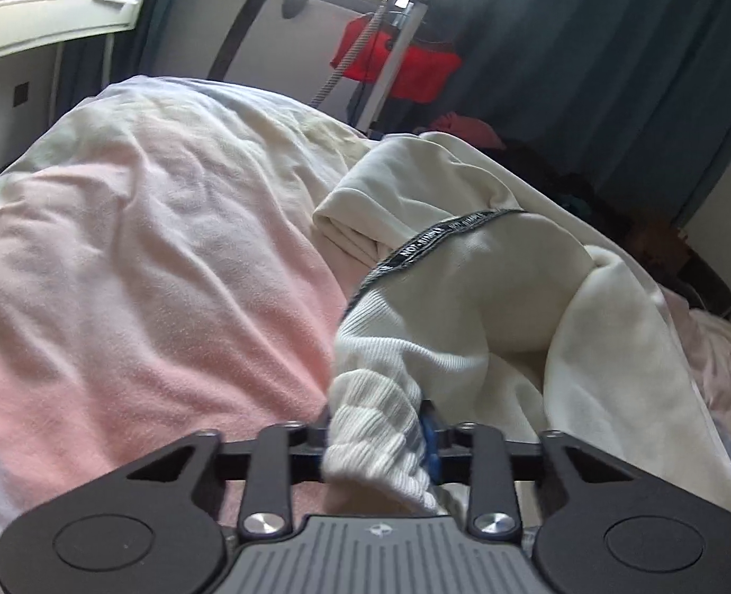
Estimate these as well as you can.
**Between the red garment seen at column 404, row 61 and the bed cover seen at column 129, row 273, which is at greater depth? Tell me briefly.**
The red garment is further.

**Does the spot at pixel column 586, row 62 fall at a range of less than 0.52 m from the camera?**
No

**Work out how much farther the spot at pixel column 372, row 44 lies from the camera than the spot at pixel column 275, row 159 does. Roughly is fine. Tell me briefly.**
Depth difference is 0.61 m.

**Check whether the spot at pixel column 260, row 241 lies at a greater depth than the spot at pixel column 610, row 92.**
No

**is the camera less than 0.4 m away from the spot at pixel column 104, row 208**
Yes

**Report the depth value at the spot at pixel column 675, row 207. Roughly is fine. Tell me briefly.**
About 1.65 m.

